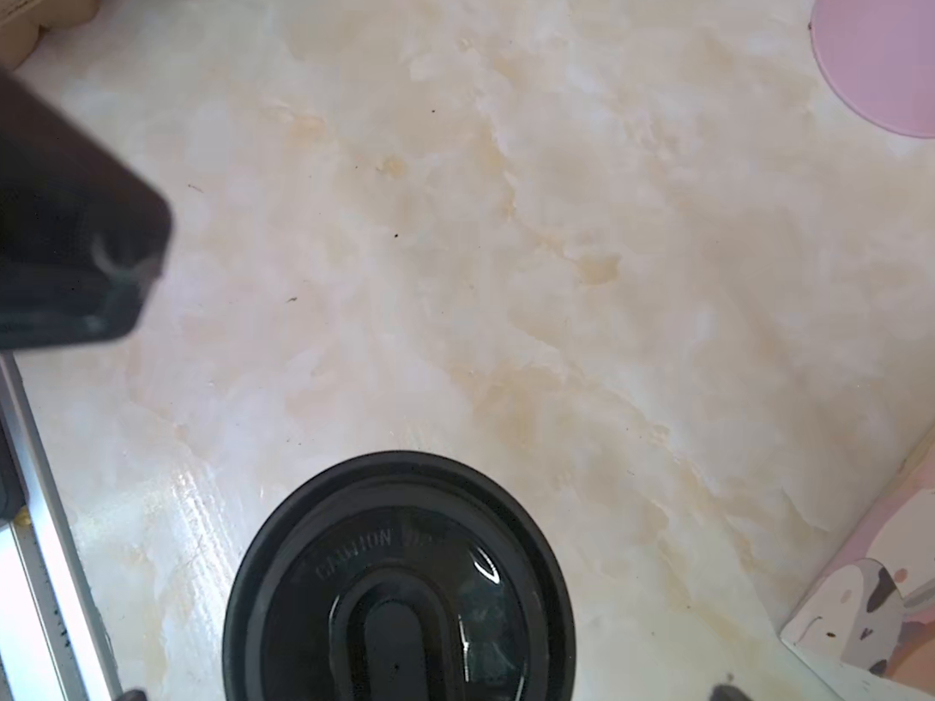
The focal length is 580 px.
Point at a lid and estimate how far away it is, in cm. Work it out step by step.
Position in the image: (397, 624)
Edge pixels: (223, 653), (573, 653)
Span in pixels = 573 − 223 = 350 px
Real span ≈ 8.4 cm
Distance from the camera = focal length × real span / span in pixels = 580 × 8.4 / 350 = 13.9 cm
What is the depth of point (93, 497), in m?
0.264
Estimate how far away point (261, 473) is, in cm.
26.5
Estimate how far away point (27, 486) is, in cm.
26.6
